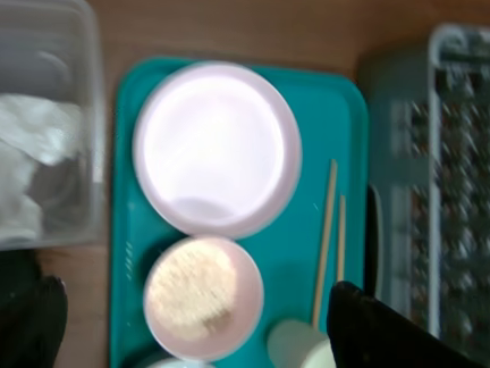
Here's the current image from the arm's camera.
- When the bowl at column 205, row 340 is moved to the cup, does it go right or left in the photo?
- Right
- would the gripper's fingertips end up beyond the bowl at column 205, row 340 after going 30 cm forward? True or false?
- True
